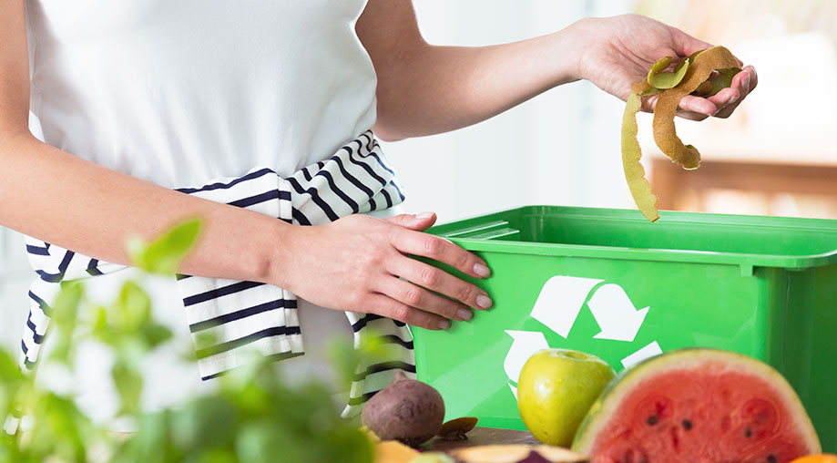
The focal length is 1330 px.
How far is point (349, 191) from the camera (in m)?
1.287
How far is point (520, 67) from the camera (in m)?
1.462
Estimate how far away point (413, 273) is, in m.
1.157
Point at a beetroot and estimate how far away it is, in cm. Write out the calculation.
Location: (404, 411)
Endpoints: (361, 415), (444, 409)
Size in pixels = √((444 - 361)² + (415 - 409)²) = 83 px
Real size ≈ 6.1 cm
Distance = focal length × real size / size in pixels = 1330 × 6.1 / 83 = 97.7 cm
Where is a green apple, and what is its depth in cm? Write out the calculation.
Location: (559, 392)
Endpoints: (532, 434), (586, 354)
Size in pixels = √((586 - 532)² + (434 - 354)²) = 97 px
Real size ≈ 7.2 cm
Distance = focal length × real size / size in pixels = 1330 × 7.2 / 97 = 98.7 cm
